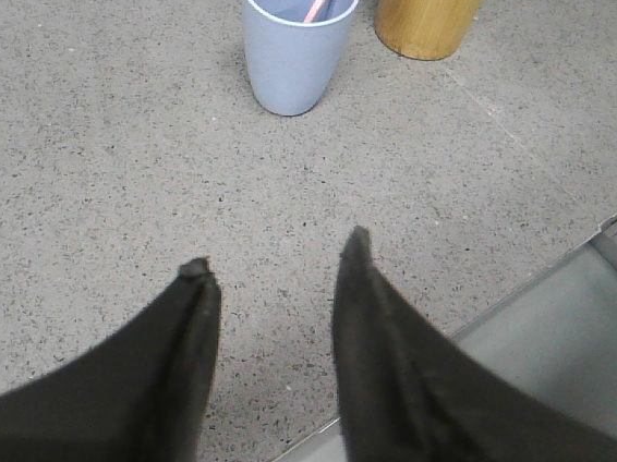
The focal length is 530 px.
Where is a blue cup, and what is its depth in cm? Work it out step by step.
Pixel: (292, 56)
Edges: (243, 31), (348, 31)
Size in the image = 348 − 243 = 105 px
True size ≈ 7.0 cm
Distance from the camera = focal length × true size / size in the image = 530 × 7.0 / 105 = 35.3 cm
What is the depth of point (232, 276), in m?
0.35
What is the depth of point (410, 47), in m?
0.47
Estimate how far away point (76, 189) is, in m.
0.37
